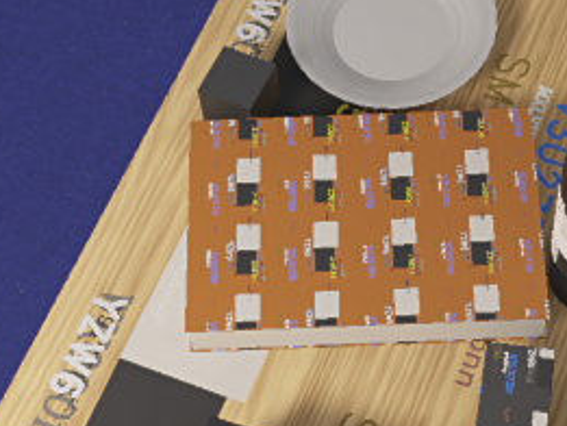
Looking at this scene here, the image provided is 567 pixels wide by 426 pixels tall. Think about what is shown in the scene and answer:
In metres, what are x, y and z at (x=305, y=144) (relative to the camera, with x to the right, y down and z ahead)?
(0.015, -0.046, 1.140)

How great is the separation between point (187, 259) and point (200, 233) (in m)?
0.021

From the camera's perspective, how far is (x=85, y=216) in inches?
82.80

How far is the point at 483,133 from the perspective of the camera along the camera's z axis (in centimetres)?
113.4

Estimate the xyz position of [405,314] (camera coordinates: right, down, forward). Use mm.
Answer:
(78, 65, 1073)

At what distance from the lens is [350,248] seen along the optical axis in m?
1.099

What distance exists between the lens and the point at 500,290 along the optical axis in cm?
107.6

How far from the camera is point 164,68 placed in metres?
2.203

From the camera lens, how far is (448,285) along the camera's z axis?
108.1 centimetres

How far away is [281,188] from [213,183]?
0.046m

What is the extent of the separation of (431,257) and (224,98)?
183mm

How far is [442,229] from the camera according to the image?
110.1 centimetres

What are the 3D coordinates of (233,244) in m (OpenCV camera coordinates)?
(-0.033, 0.021, 1.107)

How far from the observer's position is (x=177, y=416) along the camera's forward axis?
1085 mm

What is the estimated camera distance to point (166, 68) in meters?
2.202
